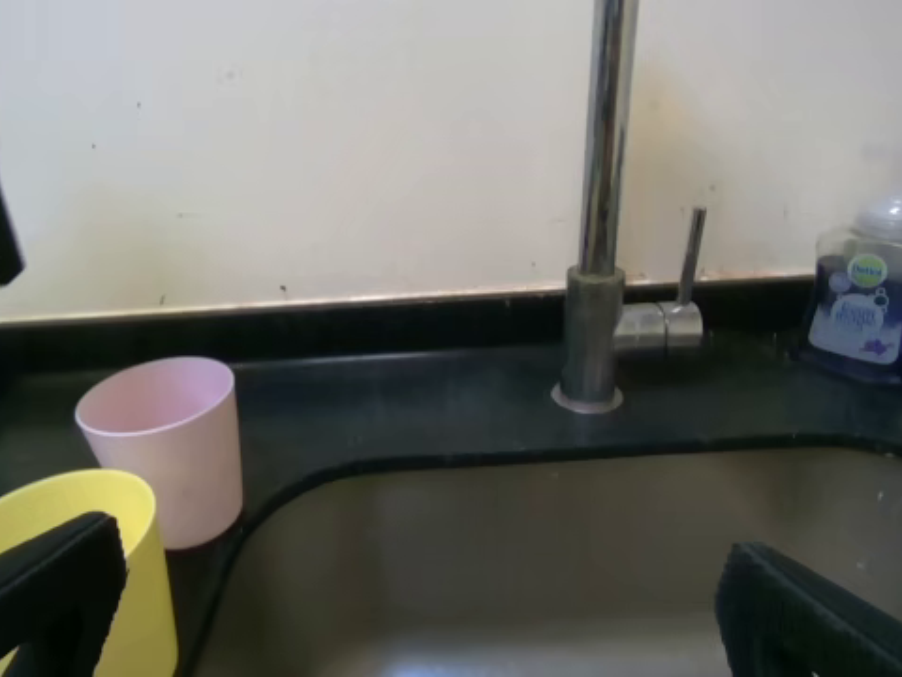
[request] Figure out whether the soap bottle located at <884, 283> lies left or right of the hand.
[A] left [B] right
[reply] [B] right
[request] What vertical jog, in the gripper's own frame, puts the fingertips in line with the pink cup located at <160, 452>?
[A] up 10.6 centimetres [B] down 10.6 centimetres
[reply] [B] down 10.6 centimetres
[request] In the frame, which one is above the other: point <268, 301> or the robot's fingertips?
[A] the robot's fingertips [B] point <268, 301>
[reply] [B] point <268, 301>
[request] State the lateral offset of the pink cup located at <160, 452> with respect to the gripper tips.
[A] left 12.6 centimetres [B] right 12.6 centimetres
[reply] [A] left 12.6 centimetres
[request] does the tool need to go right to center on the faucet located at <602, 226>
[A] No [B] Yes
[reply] [B] Yes
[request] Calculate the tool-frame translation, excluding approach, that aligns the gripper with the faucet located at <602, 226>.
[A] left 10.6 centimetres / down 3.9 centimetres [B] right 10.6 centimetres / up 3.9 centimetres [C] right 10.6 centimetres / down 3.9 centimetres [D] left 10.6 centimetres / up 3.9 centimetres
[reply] [C] right 10.6 centimetres / down 3.9 centimetres
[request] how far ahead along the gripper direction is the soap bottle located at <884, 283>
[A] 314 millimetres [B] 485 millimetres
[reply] [A] 314 millimetres
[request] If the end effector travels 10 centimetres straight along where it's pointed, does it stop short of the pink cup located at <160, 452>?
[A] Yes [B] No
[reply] [A] Yes
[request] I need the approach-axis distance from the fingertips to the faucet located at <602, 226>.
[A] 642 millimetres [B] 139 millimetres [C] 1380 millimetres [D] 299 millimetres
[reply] [D] 299 millimetres
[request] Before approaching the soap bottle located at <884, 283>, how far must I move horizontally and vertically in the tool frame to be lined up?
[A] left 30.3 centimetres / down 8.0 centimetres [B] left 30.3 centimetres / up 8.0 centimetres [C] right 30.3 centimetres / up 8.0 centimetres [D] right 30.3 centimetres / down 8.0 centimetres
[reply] [D] right 30.3 centimetres / down 8.0 centimetres
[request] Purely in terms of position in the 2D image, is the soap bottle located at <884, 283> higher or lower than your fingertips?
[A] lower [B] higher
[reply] [B] higher
